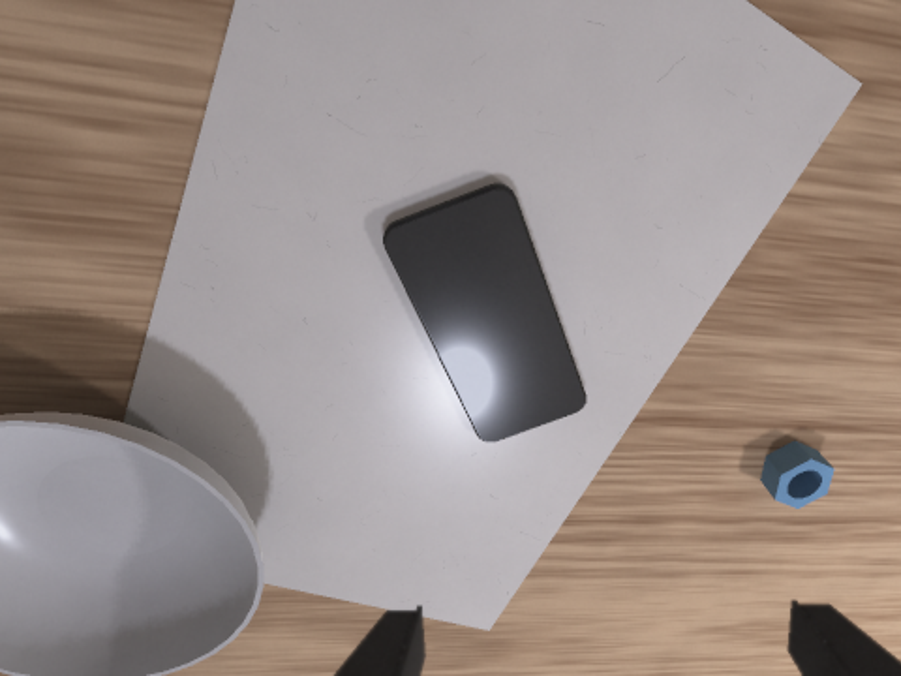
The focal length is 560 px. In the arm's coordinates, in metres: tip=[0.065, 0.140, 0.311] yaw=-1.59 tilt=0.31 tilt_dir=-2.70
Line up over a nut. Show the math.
Nut: pixel (789, 466)
Going straight down, the gripper lands at: (494, 233)
Error right in the image ~ 0.187 m
Error up in the image ~ -0.171 m
Image right, in the arm's axes = (cos(yaw), sin(yaw)) = (cos(-1.59), sin(-1.59)) = (-0.019, -1.000)
Image up, in the arm's axes = (-sin(yaw), cos(yaw)) = (1.000, -0.019)
Move = error right * image right + error up * image up = 0.187 * (-0.019, -1.000) + (-0.171) * (1.000, -0.019) = (-0.175, -0.184) m
Goal = tip + move = (0.065, 0.140) + (-0.175, -0.184) = (-0.110, -0.044) m
Distance to move = sqrt((-0.175)**2 + (-0.184)**2) = 0.254 m
Lined up before moving (within 0.02 m)? 0.254 >= 0.02, so no
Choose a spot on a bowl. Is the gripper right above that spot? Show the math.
Bowl: pixel (81, 549)
Going straight down, the gripper lands at: (494, 233)
Error right in the image ~ -0.265 m
Error up in the image ~ -0.183 m
Image right, in the arm's axes = (cos(yaw), sin(yaw)) = (cos(-1.59), sin(-1.59)) = (-0.019, -1.000)
Image up, in the arm's axes = (-sin(yaw), cos(yaw)) = (1.000, -0.019)
Move = error right * image right + error up * image up = -0.265 * (-0.019, -1.000) + (-0.183) * (1.000, -0.019) = (-0.178, 0.268) m
Goal = tip + move = (0.065, 0.140) + (-0.178, 0.268) = (-0.113, 0.408) m
Distance to move = sqrt((-0.178)**2 + 0.268**2) = 0.322 m
Lined up (within 0.02 m)? 0.322 >= 0.02, so no
